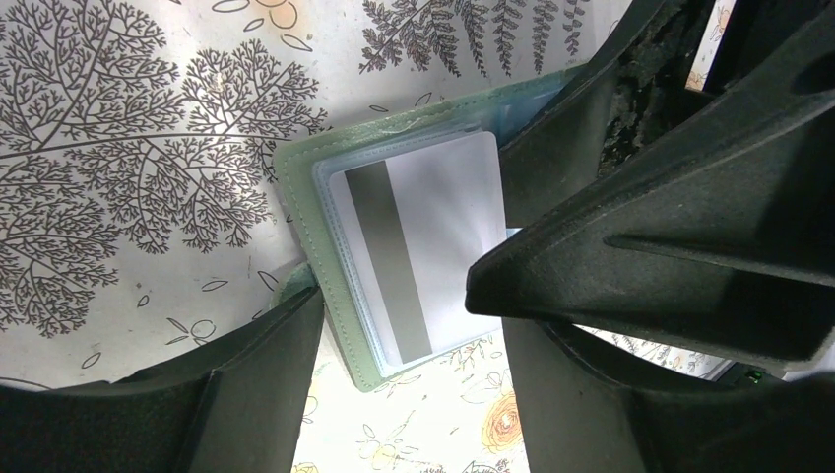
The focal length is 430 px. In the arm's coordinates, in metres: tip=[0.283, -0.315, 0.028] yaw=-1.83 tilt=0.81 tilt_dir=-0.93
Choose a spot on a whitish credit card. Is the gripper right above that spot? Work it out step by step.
Whitish credit card: at (433, 222)
Going straight down, the gripper lands at: (411, 292)
Error right in the picture ≈ 0.006 m
Error up in the picture ≈ 0.025 m
Picture right, in the arm's axes = (cos(yaw), sin(yaw)) = (cos(-1.83), sin(-1.83)) = (-0.256, -0.967)
Picture up, in the arm's axes = (-sin(yaw), cos(yaw)) = (0.967, -0.256)
Move = error right × picture right + error up × picture up = 0.006 × (-0.256, -0.967) + 0.025 × (0.967, -0.256) = (0.023, -0.012) m
Goal = tip + move = (0.283, -0.315) + (0.023, -0.012) = (0.306, -0.327) m
Distance to move = √(0.023² + (-0.012)²) = 0.026 m
Lined up (within 0.02 m)? 0.026 ≥ 0.02, so no
